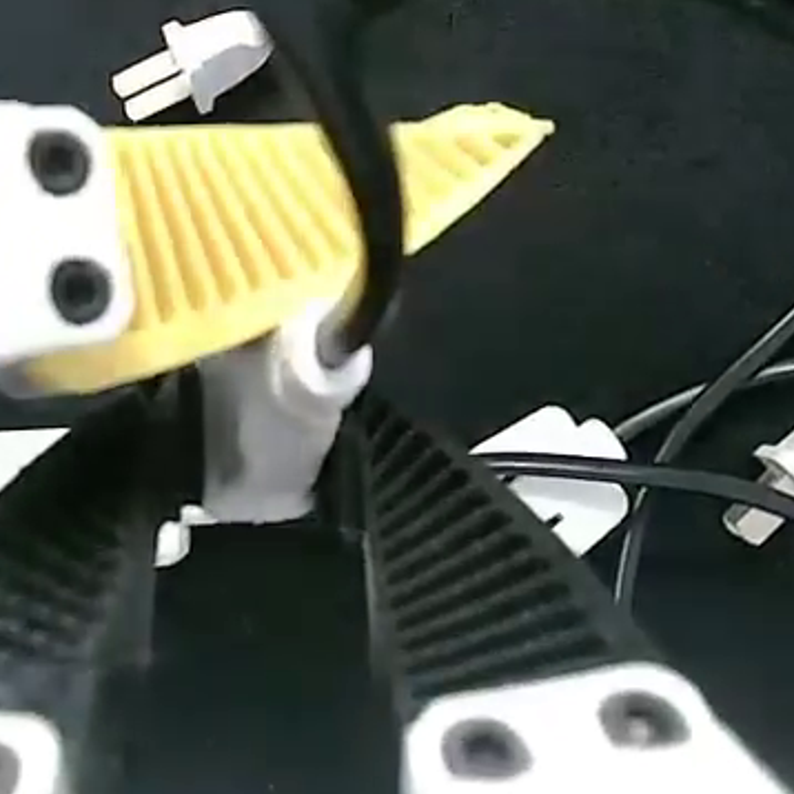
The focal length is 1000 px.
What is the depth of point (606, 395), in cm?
23.5
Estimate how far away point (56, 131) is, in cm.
7.8
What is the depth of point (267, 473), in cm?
11.9
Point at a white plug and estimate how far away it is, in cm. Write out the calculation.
Pixel: (216, 52)
Opposite edges: (162, 33), (216, 95)
Size in pixels = √((216 - 162)² + (95 - 33)²) = 82 px
Real size ≈ 2.0 cm
Depth = focal length × real size / size in pixels = 1000 × 2.0 / 82 = 24.4 cm
